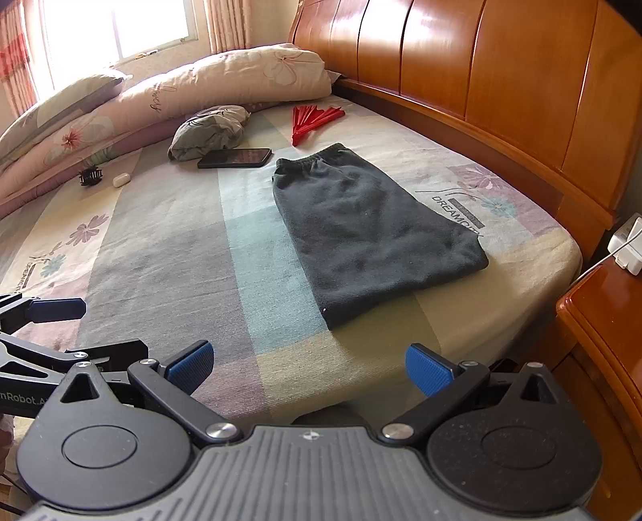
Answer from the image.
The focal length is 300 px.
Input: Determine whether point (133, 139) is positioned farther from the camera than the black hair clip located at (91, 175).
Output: Yes
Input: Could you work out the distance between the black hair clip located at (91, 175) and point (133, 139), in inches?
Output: Around 8.0 inches
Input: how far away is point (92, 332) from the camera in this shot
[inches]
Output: Around 12.0 inches
